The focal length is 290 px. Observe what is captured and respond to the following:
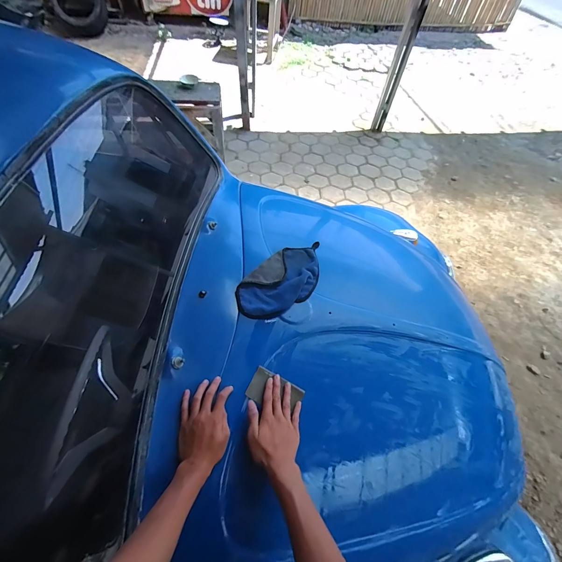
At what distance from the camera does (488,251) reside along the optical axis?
7.169ft

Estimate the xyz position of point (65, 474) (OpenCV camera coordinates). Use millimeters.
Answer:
(-442, 395, 602)

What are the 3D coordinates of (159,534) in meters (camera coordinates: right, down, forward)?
(-0.158, 0.329, 0.382)

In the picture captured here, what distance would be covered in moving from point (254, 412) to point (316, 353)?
207 millimetres

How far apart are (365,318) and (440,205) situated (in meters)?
2.148

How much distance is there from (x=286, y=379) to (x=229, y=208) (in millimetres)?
538

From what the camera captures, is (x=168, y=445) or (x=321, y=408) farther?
(x=321, y=408)

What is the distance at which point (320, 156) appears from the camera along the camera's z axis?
8.650ft

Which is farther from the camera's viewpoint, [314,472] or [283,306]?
[283,306]

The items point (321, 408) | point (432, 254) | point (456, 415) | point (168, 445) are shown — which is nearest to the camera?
point (168, 445)

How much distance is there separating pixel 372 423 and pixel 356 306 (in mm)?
284

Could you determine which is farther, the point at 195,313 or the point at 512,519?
the point at 512,519

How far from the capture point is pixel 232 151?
2.580m

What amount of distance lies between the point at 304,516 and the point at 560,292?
96.44 inches

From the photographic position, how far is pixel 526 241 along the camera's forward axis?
2.255m

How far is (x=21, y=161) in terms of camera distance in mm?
450

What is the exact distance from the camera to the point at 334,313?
759 mm

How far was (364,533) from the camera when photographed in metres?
0.567

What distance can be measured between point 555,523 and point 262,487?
5.227 feet

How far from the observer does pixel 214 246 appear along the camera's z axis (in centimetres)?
79.6

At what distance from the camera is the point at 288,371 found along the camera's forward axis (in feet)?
2.193

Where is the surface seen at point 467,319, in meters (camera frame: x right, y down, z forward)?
(0.634, 0.133, 1.001)

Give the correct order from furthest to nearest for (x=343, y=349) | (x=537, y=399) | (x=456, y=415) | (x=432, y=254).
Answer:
(x=537, y=399)
(x=432, y=254)
(x=456, y=415)
(x=343, y=349)
